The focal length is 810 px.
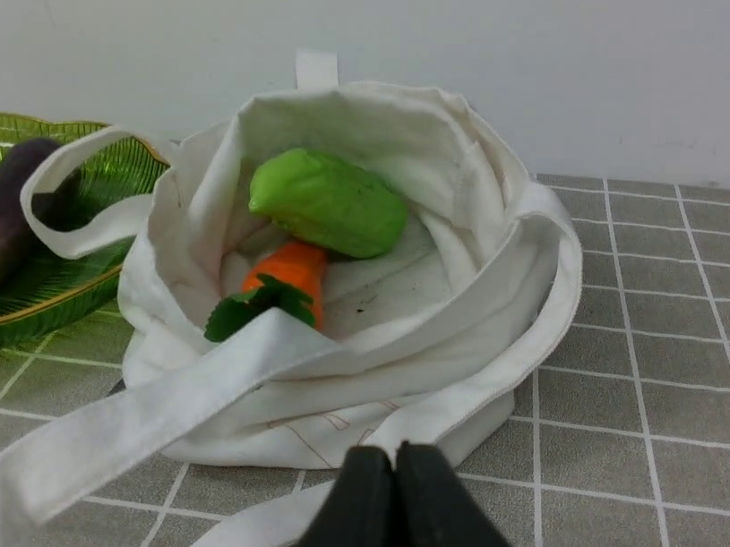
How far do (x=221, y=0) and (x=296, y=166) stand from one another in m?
0.213

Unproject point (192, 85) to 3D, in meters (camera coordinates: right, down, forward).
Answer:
(-0.119, -0.130, 0.560)

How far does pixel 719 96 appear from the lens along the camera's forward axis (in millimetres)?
547

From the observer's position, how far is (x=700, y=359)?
42.0 centimetres

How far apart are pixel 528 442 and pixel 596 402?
5.0 centimetres

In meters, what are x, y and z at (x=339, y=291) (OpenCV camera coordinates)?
(-0.013, 0.009, 0.393)

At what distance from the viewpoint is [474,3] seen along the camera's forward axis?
1.663 ft

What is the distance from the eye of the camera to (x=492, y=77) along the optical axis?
543mm

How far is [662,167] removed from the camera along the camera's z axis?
58.5 centimetres

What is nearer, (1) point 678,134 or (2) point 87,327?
(2) point 87,327

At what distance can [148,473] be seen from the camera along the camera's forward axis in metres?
0.328

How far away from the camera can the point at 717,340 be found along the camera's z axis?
43.4 centimetres

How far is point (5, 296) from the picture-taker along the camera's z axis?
0.404 m

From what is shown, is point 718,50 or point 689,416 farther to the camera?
point 718,50

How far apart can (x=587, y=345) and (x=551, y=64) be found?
21.0cm

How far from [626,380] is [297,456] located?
18.0cm
